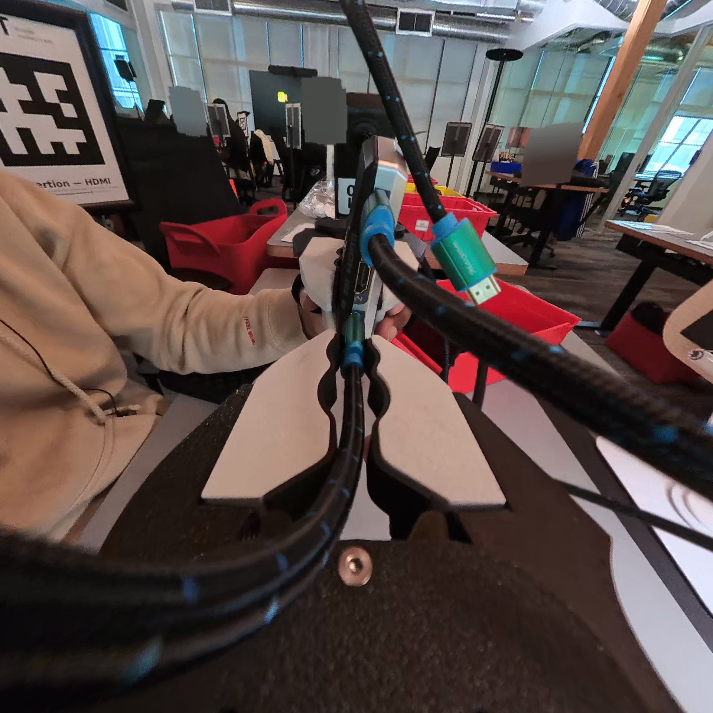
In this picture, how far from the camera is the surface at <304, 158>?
~2798 millimetres.
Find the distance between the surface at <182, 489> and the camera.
~64 millimetres.
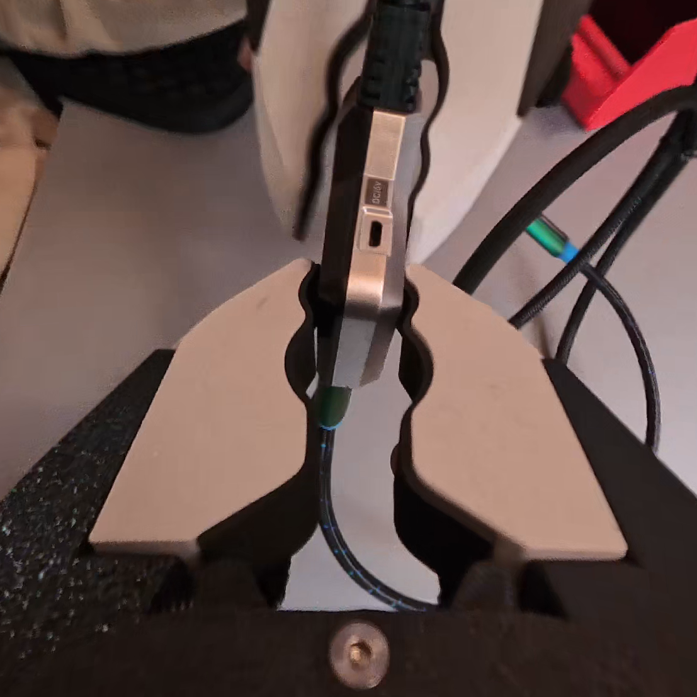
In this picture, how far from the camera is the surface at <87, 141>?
~351 millimetres.
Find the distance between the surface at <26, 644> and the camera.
~58 millimetres.
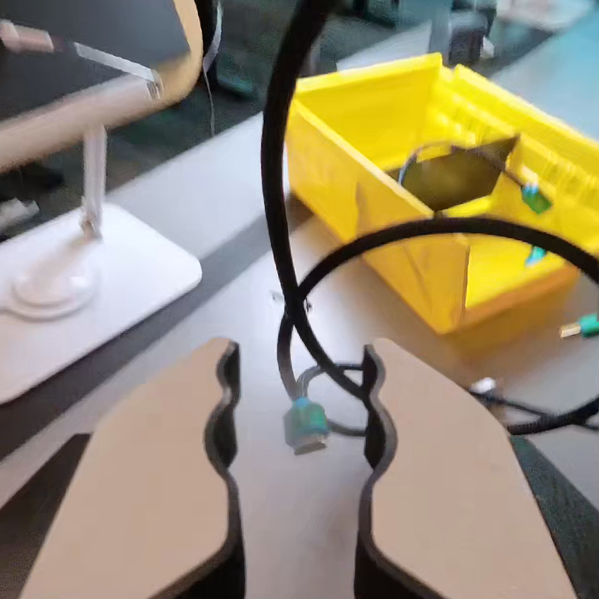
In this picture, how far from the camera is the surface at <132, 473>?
~81 millimetres.
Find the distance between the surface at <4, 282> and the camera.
~458 millimetres.
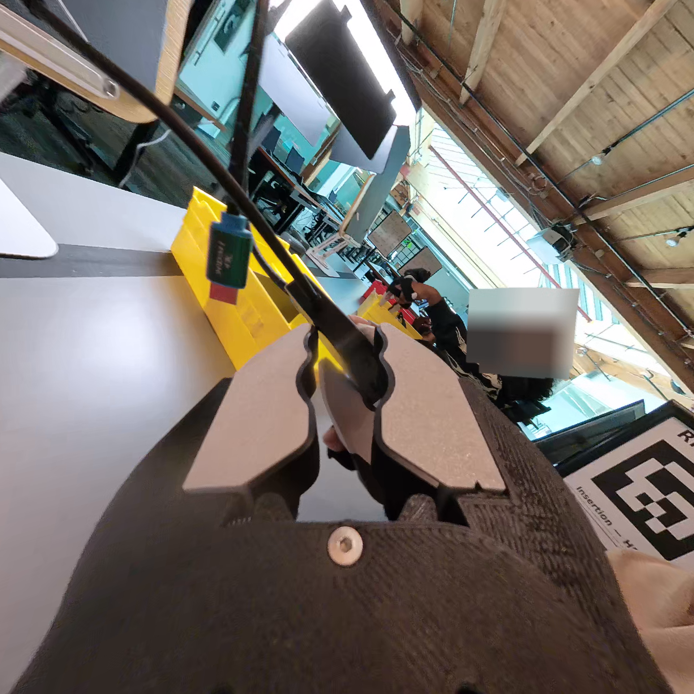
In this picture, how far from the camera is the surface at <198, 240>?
~411 millimetres.
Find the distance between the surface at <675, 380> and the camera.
~4551 millimetres.
